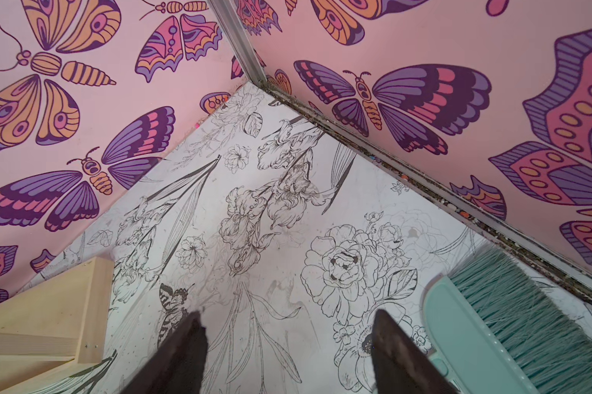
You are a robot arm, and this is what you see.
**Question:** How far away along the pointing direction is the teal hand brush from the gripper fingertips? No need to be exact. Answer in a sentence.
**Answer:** Projected onto the approach axis, the distance from the fingertips to the teal hand brush comes to 3 in.

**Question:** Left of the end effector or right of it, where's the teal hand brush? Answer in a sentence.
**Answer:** Relative to the end effector, the teal hand brush falls on the right.

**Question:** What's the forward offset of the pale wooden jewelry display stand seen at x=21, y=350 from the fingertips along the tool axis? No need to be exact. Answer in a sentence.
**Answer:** In the pointing direction, the distance still to close between the jaws and the pale wooden jewelry display stand is 5 in.

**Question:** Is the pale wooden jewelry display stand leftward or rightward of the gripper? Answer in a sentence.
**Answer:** From the hand's current position, the pale wooden jewelry display stand is to the left.

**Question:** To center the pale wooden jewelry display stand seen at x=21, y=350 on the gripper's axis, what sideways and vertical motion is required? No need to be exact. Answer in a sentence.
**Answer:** The in-plane displacement from the gripper axis to the pale wooden jewelry display stand seen at x=21, y=350 amounts to 13 in to the left and 9 in down.

